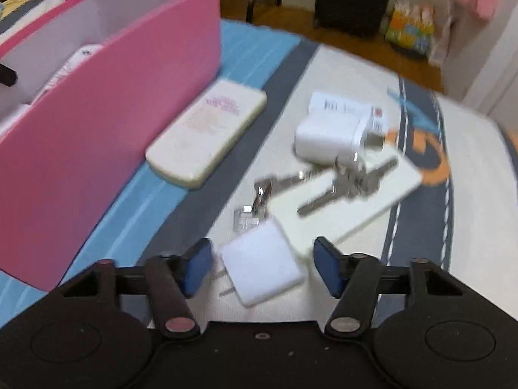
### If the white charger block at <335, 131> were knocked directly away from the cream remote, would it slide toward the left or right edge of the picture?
right

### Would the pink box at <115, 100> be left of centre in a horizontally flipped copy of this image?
no

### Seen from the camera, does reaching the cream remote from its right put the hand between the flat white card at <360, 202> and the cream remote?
yes

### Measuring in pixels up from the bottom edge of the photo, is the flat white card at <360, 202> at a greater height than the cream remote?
no

